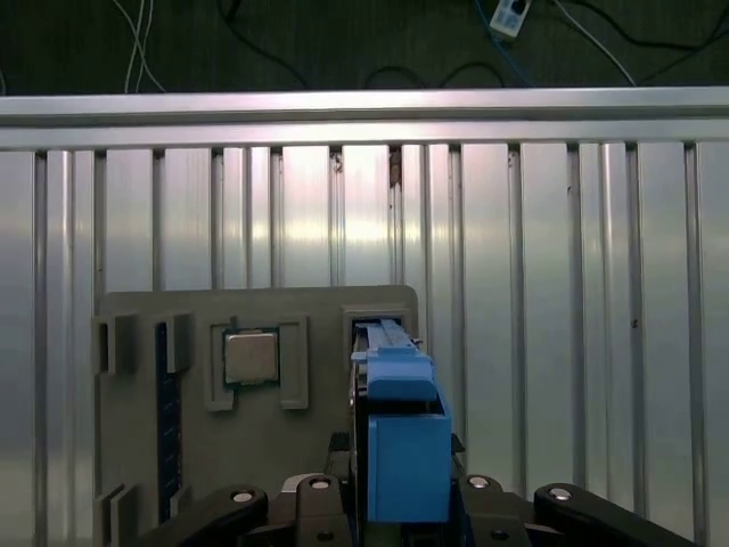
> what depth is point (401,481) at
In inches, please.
4.4 inches
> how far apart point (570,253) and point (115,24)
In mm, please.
1331 millimeters
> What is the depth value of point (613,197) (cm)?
30.3 centimeters
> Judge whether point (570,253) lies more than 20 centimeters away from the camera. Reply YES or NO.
YES
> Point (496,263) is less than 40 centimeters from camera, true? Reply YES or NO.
YES
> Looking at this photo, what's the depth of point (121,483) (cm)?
29.1 centimeters
